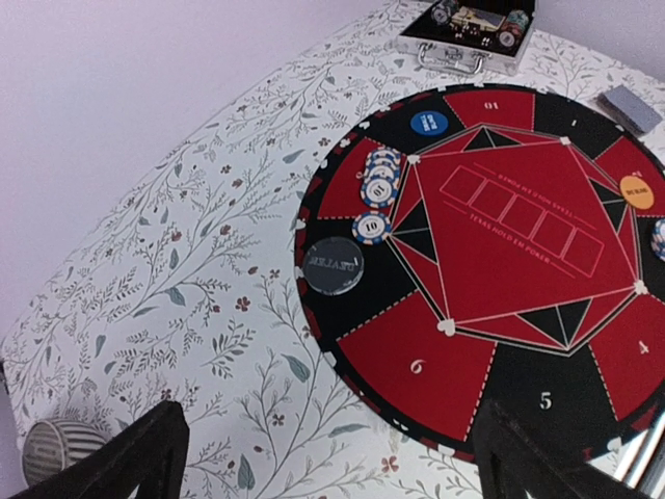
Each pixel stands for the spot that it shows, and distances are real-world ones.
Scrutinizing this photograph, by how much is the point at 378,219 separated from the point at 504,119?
0.751 ft

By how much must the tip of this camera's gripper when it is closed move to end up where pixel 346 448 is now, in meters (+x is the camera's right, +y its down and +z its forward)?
(0.013, 0.115, 0.164)

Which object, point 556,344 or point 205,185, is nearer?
point 556,344

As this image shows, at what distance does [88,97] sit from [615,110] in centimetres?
74.9

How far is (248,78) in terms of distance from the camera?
1.880 ft

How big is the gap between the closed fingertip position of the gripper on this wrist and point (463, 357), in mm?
217

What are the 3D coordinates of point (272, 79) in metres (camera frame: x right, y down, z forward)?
(-0.102, -0.296, 0.584)

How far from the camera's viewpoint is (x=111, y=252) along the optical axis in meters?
0.45

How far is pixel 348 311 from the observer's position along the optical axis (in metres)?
0.32

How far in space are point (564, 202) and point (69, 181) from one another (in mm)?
654

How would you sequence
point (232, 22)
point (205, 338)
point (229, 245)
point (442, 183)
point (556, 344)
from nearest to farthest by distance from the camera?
point (556, 344), point (205, 338), point (442, 183), point (229, 245), point (232, 22)

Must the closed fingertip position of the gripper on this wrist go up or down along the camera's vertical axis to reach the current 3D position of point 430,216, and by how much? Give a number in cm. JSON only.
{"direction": "up", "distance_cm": 8.1}

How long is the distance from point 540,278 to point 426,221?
128mm

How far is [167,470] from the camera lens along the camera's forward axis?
0.260 feet

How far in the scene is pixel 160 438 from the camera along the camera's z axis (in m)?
0.08

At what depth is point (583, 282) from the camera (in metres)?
0.28

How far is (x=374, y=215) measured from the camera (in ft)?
1.20

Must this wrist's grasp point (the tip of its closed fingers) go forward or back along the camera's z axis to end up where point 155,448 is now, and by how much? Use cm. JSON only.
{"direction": "back", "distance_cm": 2.0}

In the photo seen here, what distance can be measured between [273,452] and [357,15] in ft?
2.58

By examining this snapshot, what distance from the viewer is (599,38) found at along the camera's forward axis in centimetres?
45.1

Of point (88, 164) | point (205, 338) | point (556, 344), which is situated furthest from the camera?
point (88, 164)

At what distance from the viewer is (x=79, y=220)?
469 millimetres

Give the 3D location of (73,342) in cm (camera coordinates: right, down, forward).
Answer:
(-34.6, 13.1, 38.0)

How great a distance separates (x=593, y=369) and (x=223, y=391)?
33.7 centimetres

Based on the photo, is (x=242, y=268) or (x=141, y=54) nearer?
(x=242, y=268)

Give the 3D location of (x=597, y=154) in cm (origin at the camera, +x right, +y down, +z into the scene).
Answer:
(33.2, -11.2, 34.3)
